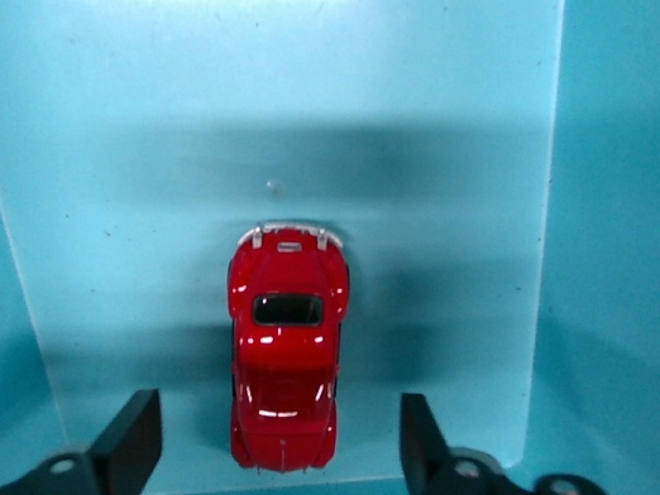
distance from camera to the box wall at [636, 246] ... 156 millimetres.
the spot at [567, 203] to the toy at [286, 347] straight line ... 121 millimetres.
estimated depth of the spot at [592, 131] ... 171 millimetres.
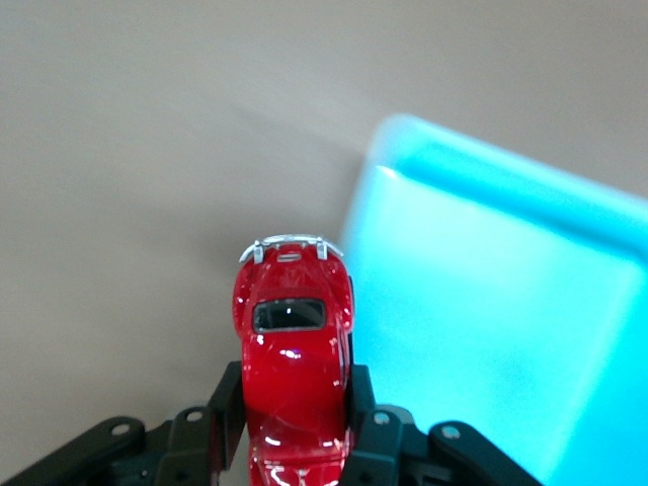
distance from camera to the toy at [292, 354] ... 130 millimetres.
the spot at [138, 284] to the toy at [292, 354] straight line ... 208 millimetres.
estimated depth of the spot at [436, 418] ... 316 millimetres.
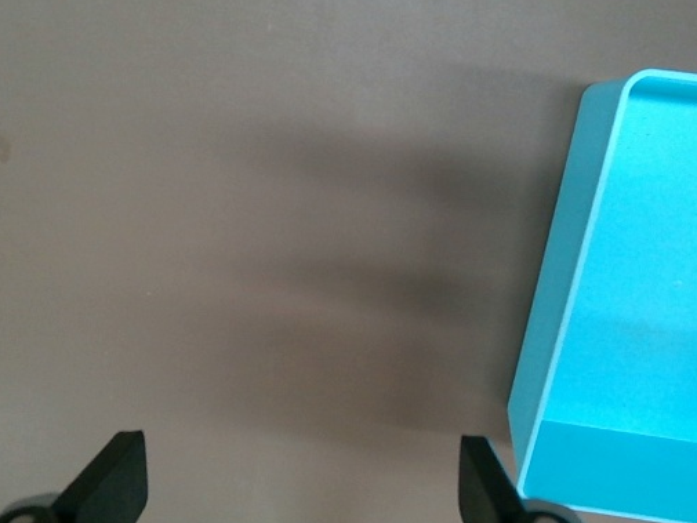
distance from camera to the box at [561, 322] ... 369 millimetres.
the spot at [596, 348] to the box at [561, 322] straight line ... 135 millimetres.
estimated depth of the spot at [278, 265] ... 476 millimetres.
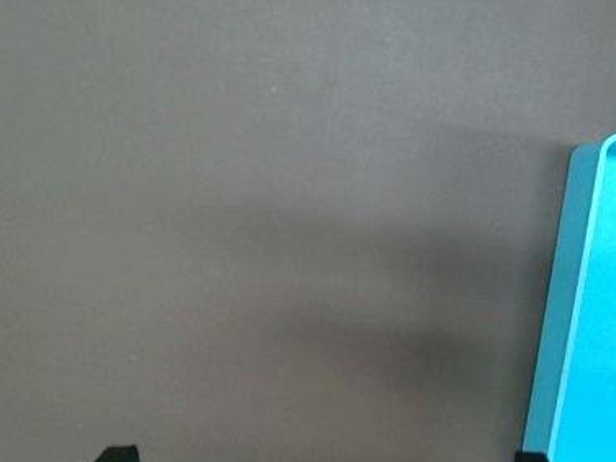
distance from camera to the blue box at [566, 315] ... 439 millimetres.
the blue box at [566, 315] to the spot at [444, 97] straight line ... 195 millimetres.
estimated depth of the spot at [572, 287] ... 428 millimetres.
